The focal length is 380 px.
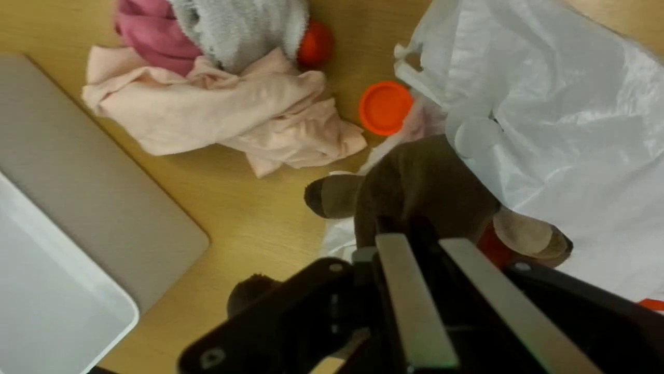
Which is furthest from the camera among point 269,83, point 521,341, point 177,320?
point 177,320

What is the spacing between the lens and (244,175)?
49.4 centimetres

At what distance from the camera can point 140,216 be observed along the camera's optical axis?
0.469 m

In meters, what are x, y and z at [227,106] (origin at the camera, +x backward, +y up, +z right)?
(-0.356, 0.077, -0.099)

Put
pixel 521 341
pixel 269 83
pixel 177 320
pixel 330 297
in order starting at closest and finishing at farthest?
1. pixel 521 341
2. pixel 330 297
3. pixel 269 83
4. pixel 177 320

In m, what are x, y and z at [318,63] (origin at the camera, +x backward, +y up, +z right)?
(-0.389, 0.129, -0.016)

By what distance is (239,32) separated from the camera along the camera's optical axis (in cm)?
34.5

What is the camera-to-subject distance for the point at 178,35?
15.27 inches

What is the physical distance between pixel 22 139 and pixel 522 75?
1.621 feet

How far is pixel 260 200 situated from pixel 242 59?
0.641 feet

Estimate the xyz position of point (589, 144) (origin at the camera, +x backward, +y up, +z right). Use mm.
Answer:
(-143, 17, 96)

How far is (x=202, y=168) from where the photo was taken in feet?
1.659

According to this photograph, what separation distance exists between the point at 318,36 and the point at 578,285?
1.058ft

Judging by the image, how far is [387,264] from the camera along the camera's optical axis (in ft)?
0.382

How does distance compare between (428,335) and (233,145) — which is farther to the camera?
(233,145)

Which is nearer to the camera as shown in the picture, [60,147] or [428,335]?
[428,335]

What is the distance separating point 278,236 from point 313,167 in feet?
0.380

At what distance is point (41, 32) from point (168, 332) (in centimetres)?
47.9

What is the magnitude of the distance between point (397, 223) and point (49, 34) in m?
0.550

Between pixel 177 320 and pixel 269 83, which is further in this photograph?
pixel 177 320

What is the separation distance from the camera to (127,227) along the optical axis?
0.442 metres

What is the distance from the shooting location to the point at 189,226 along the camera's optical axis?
517 mm

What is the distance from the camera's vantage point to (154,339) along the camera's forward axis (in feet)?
2.178
